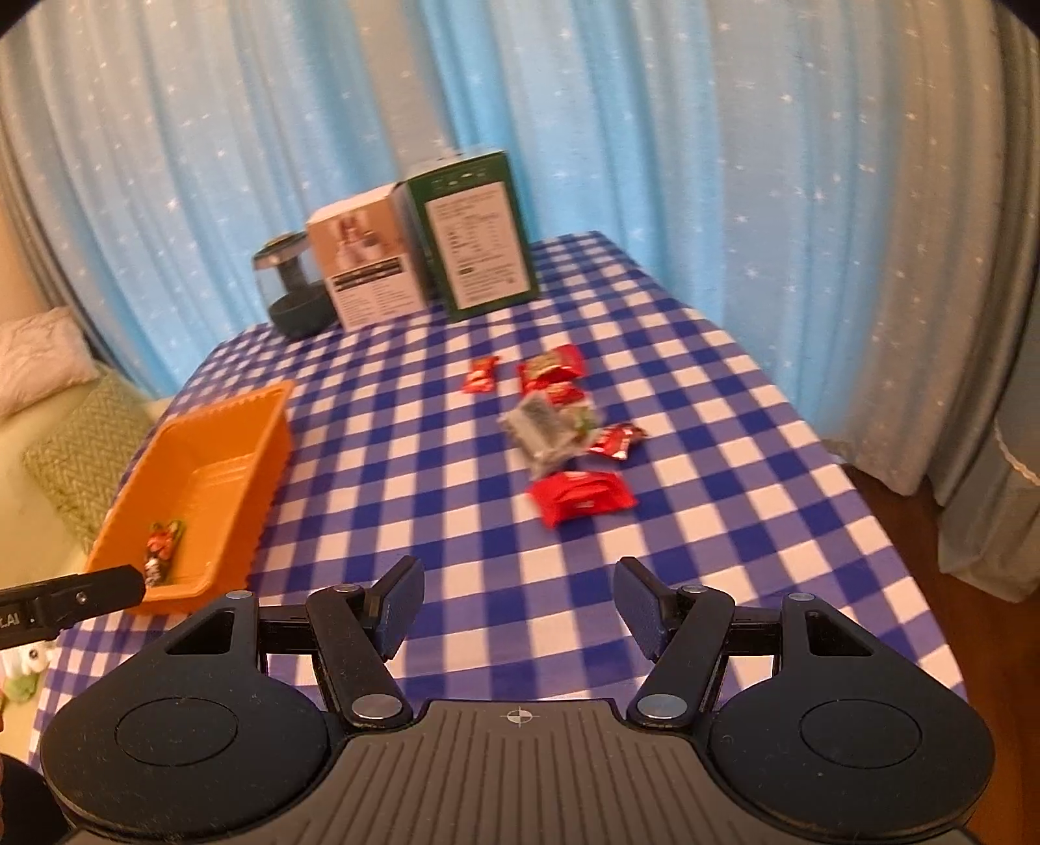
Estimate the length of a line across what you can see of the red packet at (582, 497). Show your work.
Physical size ≈ 3.1 cm
Opposite edges: (576, 472), (587, 515)
Apparent size = √((587 - 576)² + (515 - 472)²) = 44 px
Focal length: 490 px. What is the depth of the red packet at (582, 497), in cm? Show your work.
Distance = focal length × physical size / apparent size = 490 × 3.1 / 44 = 34.5 cm
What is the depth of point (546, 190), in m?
0.772
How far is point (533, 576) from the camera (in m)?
0.315
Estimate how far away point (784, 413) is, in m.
0.368
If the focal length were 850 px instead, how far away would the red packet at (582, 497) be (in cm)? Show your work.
Distance = focal length × physical size / apparent size = 850 × 3.1 / 44 = 59.9 cm
